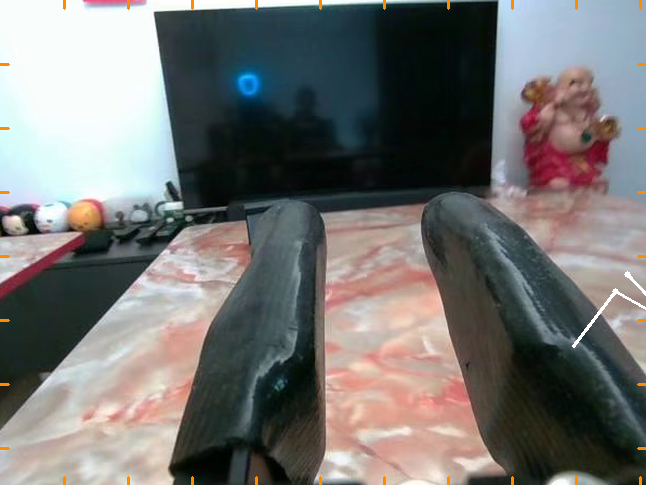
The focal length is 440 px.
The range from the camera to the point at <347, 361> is 37.8 centimetres.
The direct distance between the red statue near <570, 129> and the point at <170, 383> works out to 147.9 centimetres.
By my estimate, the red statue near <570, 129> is 140.2 centimetres from the camera.
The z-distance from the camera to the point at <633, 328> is 38.7 centimetres.
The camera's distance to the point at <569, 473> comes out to 6.7 centimetres.
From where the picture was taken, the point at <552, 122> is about 140.5 centimetres away.
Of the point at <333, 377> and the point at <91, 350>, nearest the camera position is the point at <333, 377>.
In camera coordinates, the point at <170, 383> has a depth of 37.0 centimetres.
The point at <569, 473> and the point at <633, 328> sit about 40.3 centimetres from each other.
